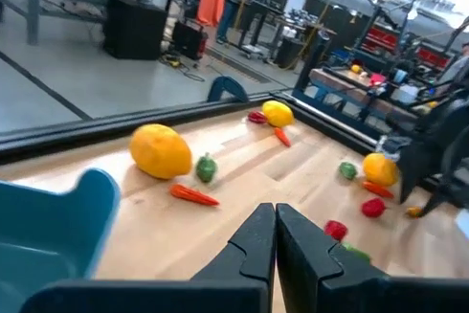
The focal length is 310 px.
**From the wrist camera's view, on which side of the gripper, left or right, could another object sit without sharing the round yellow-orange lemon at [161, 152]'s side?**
Right

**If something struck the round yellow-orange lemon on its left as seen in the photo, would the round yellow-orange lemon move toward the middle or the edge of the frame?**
The middle

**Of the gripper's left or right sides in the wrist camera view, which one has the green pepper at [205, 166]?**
Left

